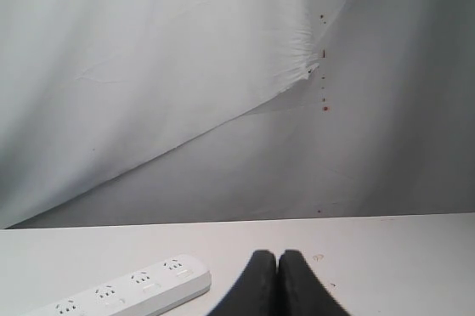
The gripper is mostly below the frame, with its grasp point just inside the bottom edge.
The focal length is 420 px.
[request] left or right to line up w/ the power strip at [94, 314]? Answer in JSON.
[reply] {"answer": "left"}
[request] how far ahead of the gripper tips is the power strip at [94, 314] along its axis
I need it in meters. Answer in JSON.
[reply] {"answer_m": 0.271}
